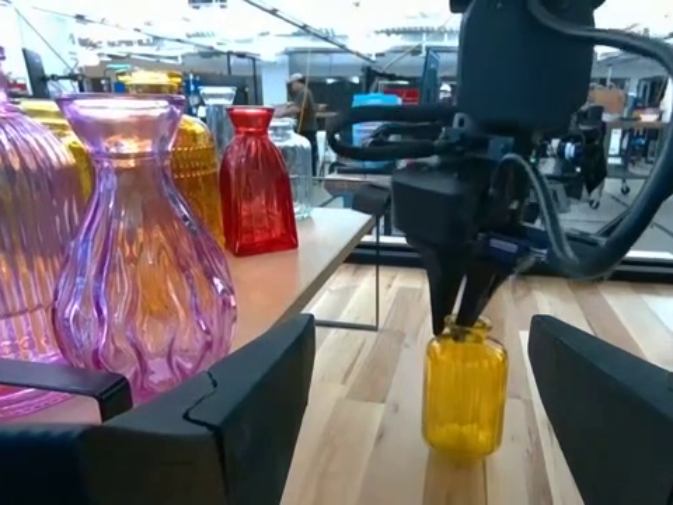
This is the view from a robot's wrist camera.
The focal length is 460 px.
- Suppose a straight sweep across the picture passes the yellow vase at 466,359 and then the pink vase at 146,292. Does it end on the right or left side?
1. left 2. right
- 1
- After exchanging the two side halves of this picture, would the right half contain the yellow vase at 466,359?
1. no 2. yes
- 1
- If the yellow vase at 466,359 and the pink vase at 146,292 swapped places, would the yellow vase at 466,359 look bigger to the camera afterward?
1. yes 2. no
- 1
